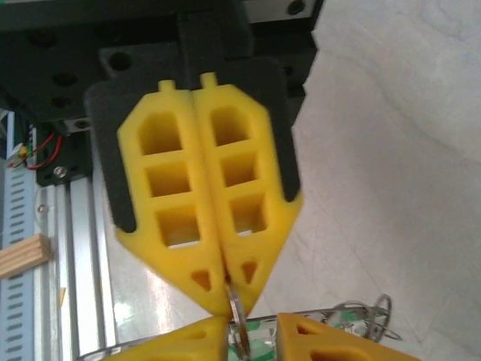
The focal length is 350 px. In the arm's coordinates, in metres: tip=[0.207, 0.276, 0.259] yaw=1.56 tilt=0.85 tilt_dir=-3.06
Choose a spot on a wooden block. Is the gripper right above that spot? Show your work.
Wooden block: at (25, 255)
Going straight down, the gripper lands at: (250, 334)
Gap right in the image ≈ -0.270 m
Gap up in the image ≈ 0.088 m
Image right, in the arm's axes = (cos(yaw), sin(yaw)) = (cos(1.56), sin(1.56)) = (0.011, 1.000)
Image up, in the arm's axes = (-sin(yaw), cos(yaw)) = (-1.000, 0.011)
Move = gap right × image right + gap up × image up = -0.270 × (0.011, 1.000) + 0.088 × (-1.000, 0.011) = (-0.091, -0.269) m
Target = tip + move = (0.207, 0.276) + (-0.091, -0.269) = (0.116, 0.007) m
Length of the move = √((-0.091)² + (-0.269)²) = 0.284 m
Lined up (within 0.02 m)? 0.284 ≥ 0.02, so no
